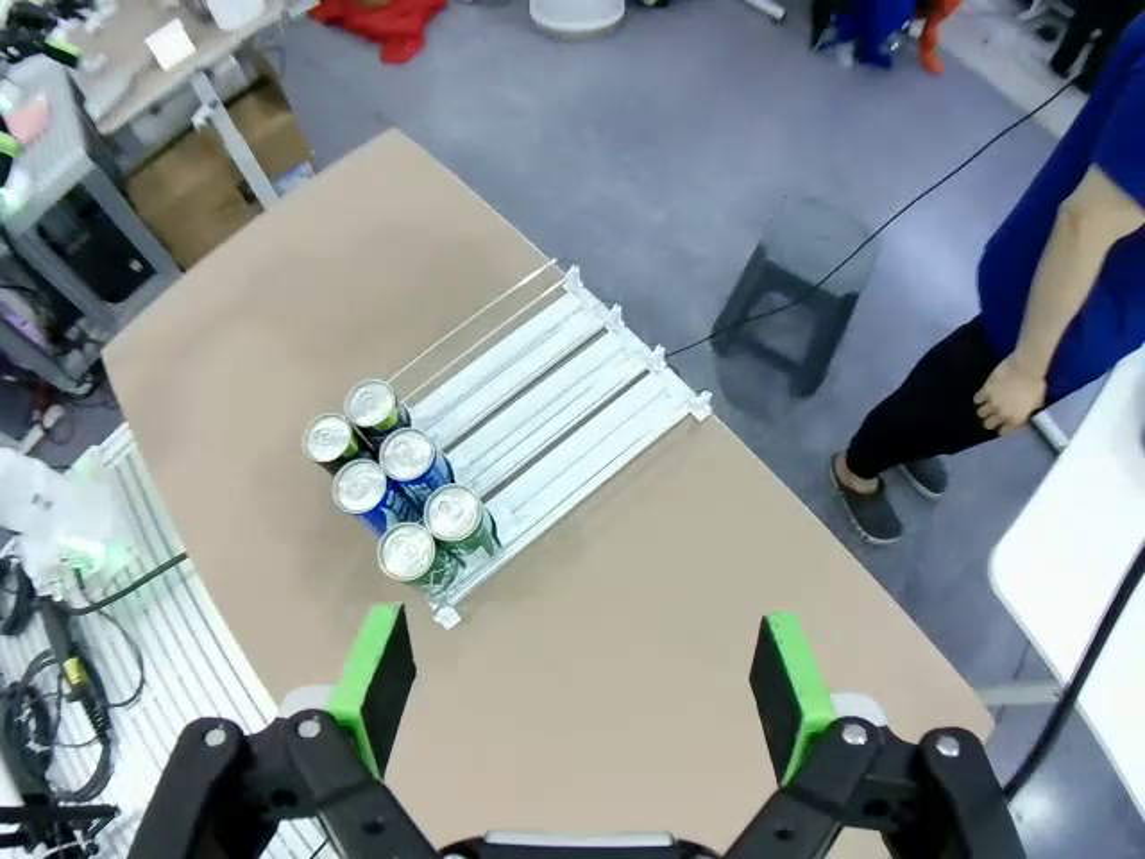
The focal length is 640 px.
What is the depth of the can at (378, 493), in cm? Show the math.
Physical size ≈ 4.4 cm
Edges: (355, 515), (391, 482)
Size in pixels = √((391 - 355)² + (515 - 482)²) = 49 px
Depth = focal length · physical size / size in pixels = 640 · 4.4 / 49 = 57.5 cm
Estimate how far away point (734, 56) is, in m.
2.228
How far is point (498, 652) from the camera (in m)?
0.643
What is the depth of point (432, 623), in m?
0.658
